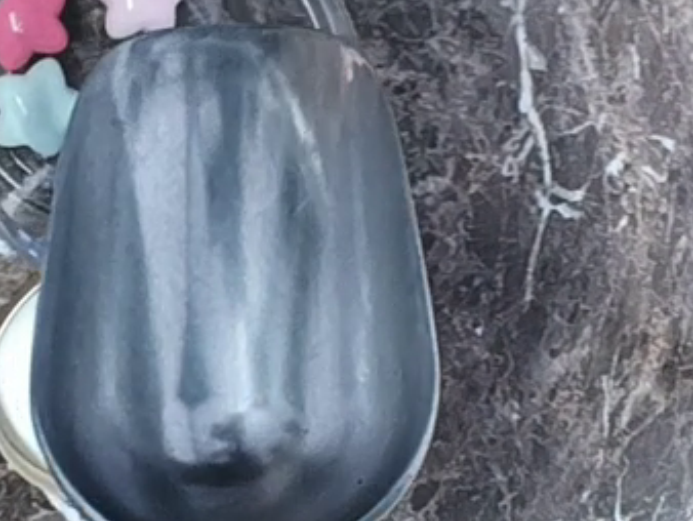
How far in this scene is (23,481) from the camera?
197 mm

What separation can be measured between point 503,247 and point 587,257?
0.058 m

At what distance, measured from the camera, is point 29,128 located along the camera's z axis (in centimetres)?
16.4

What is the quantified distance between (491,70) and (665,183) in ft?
0.461

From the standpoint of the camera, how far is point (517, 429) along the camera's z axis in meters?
0.323

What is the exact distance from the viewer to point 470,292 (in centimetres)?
27.4

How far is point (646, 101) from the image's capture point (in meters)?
0.304

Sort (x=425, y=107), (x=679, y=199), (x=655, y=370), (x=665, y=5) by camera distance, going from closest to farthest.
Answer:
(x=425, y=107), (x=665, y=5), (x=679, y=199), (x=655, y=370)

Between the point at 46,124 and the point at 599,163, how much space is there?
0.229 metres

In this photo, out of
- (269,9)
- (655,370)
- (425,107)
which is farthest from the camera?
(655,370)

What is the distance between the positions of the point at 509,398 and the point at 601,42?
0.525 ft

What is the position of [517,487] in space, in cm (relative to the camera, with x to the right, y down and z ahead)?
(9.0, 11.4, 34.1)

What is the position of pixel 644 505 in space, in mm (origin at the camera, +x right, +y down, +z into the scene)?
(213, 167, 444)

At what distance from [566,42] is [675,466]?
1.078ft

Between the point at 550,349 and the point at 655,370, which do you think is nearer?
the point at 550,349

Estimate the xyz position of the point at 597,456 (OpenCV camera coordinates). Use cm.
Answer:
(14.6, 11.0, 37.7)

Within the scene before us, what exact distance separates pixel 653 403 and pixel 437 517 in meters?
0.167

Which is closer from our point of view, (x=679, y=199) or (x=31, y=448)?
(x=31, y=448)

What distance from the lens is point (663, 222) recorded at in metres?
0.340

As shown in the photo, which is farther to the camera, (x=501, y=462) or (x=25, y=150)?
(x=501, y=462)

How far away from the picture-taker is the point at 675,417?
0.420 meters

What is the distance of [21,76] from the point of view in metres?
0.159

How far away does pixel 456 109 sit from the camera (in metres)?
0.243
